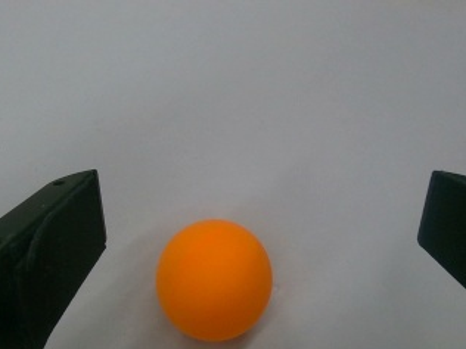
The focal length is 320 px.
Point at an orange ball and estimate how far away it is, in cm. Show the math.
Location: (214, 274)
Edges: (157, 280), (272, 280)
Size in pixels = 272 − 157 = 115 px
Actual size ≈ 3.8 cm
Distance from the camera = focal length × actual size / size in pixels = 320 × 3.8 / 115 = 10.6 cm
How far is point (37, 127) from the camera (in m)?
0.164
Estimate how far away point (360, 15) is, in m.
0.254
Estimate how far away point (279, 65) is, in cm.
21.1
